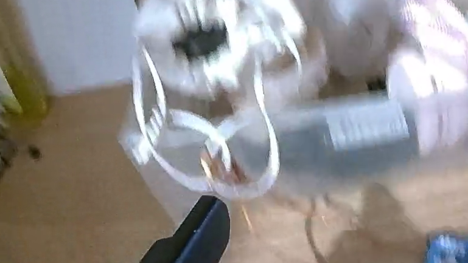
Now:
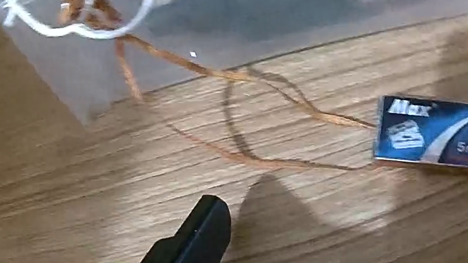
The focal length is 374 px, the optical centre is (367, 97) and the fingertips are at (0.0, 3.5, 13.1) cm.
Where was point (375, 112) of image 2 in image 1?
[424, 245]
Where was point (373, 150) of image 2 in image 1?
out of view
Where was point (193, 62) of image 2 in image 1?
[284, 193]
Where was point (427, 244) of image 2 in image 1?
out of view
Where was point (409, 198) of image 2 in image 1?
out of view
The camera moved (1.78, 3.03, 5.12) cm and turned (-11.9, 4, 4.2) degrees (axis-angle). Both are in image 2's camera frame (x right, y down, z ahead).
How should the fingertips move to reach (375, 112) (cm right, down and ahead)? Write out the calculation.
Same point in image 1: (424, 245)
Lens distortion: too large to triangulate
Depth by eye ≈ 15.3 cm
Right of the camera = (x − centre x) × depth / focal length = (375 − 367) × 15.3 / 374 = 0.3 cm
Down from the camera = (y − centre y) × depth / focal length = (112 − 97) × 15.3 / 374 = 0.6 cm
From the fingertips = (right, down, depth) − fingertips = (0.3, 0.6, 15.3) − (0.0, 3.5, 13.1) = (0.3, -2.9, 2.2) cm
Is that point where the fingertips would close? no
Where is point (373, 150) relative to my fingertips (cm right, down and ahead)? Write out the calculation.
Same point in image 1: out of view, so can't triangulate
Depth by eye ≈ 13.3 cm
Right of the camera = (x − centre x) × depth / focal length = (373 − 367) × 13.3 / 374 = 0.2 cm
Down from the camera = (y − centre y) × depth / focal length = (150 − 97) × 13.3 / 374 = 1.9 cm
From the fingertips = (right, down, depth) − fingertips = (0.2, 1.9, 13.3) − (0.0, 3.5, 13.1) = (0.2, -1.6, 0.2) cm
Is that point where the fingertips would close? maybe
